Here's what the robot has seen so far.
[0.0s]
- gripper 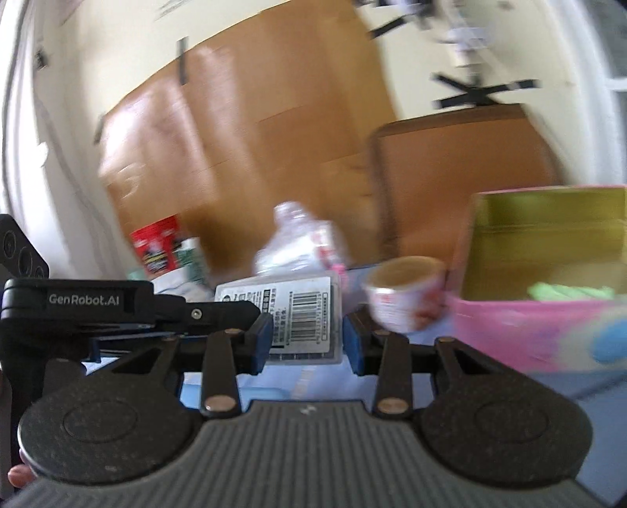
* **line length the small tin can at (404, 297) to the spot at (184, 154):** 0.56 metres.
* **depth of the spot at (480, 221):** 0.39 metres.
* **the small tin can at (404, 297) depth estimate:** 0.27 metres.
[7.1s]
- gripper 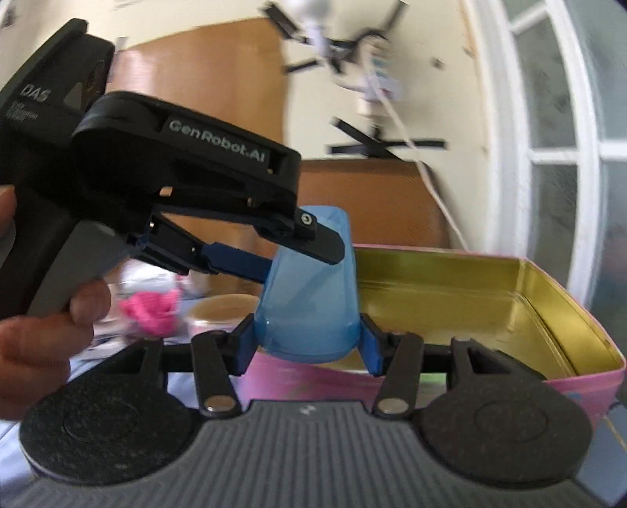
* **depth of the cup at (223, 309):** 0.29 metres.
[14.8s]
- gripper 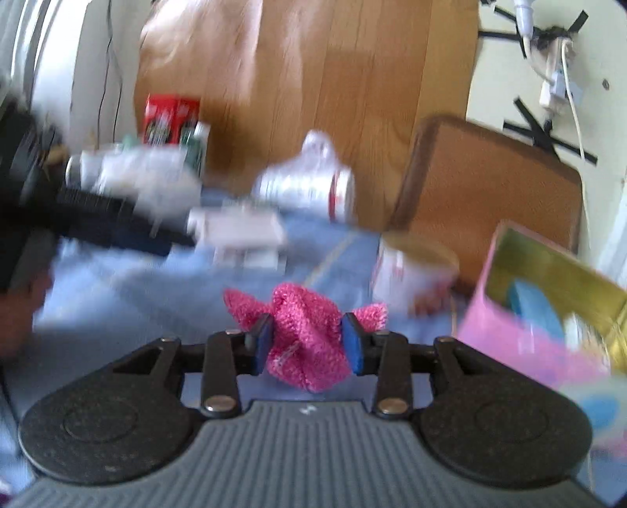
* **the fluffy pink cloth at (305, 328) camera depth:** 0.13 metres.
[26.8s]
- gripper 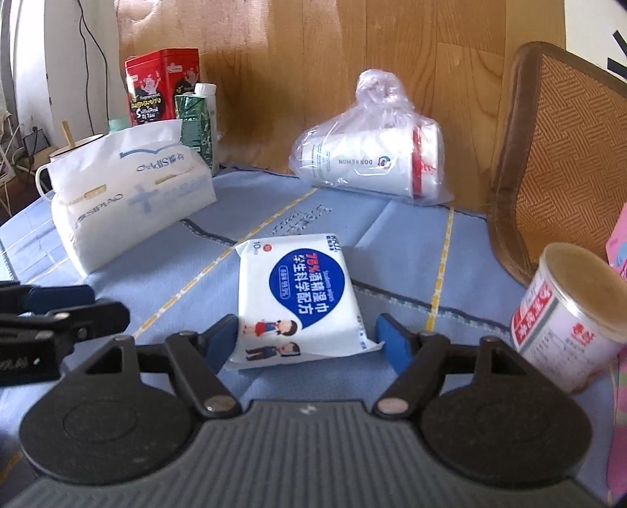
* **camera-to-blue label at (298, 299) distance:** 0.15 metres.
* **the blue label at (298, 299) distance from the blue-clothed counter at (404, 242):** 0.12 metres.
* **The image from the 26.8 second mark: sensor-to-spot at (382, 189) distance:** 0.29 metres.
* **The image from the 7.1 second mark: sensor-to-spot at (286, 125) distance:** 0.50 metres.
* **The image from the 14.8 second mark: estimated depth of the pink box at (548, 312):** 0.22 metres.
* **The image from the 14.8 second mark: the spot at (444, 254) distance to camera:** 0.29 metres.
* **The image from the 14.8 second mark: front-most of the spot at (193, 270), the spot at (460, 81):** The spot at (193, 270).
